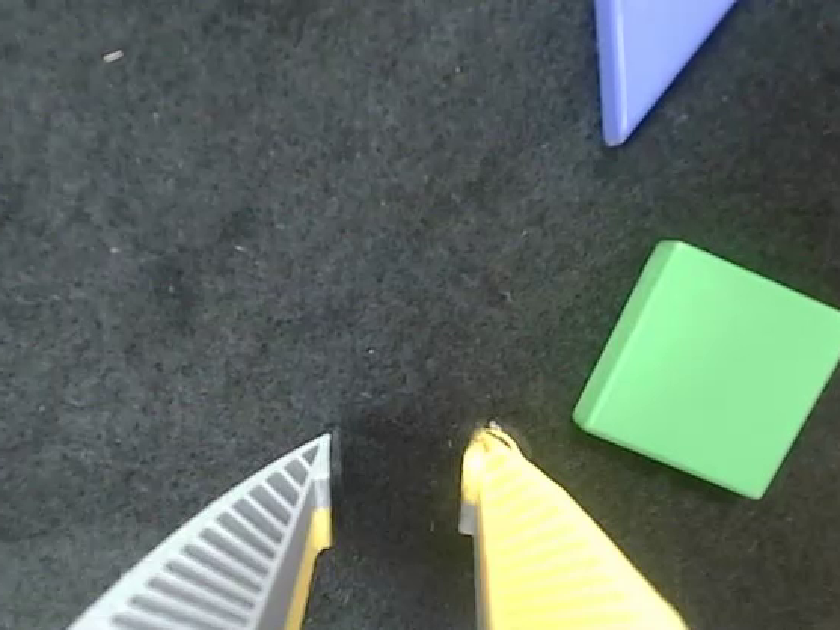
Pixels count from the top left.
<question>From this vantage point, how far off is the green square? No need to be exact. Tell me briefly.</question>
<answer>Maybe 13 centimeters.</answer>
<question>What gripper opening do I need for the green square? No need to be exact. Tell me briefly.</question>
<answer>It measures about 4 centimeters.</answer>
